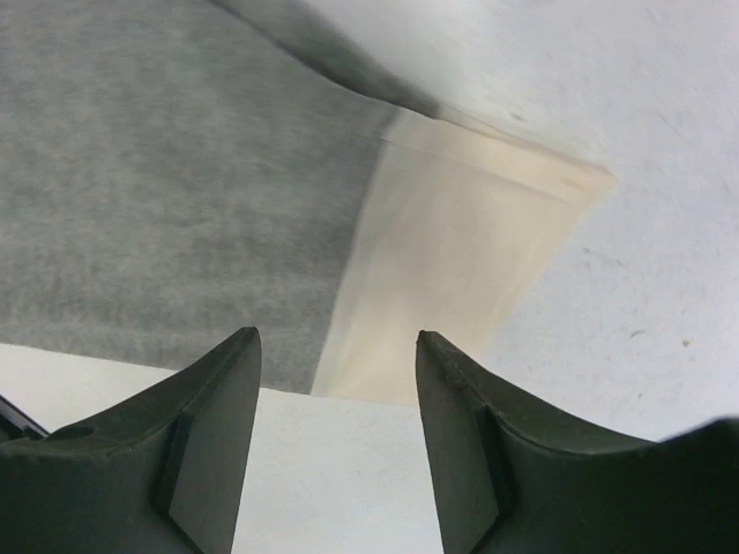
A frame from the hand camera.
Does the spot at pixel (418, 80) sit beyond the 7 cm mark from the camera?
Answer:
Yes.
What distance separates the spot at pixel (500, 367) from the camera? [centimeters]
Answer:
25.9
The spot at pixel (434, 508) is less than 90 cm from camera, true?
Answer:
Yes.
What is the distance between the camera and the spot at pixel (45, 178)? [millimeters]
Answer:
171
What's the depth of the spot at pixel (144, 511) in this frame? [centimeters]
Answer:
6.0
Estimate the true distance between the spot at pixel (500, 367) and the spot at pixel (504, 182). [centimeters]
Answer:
10.9
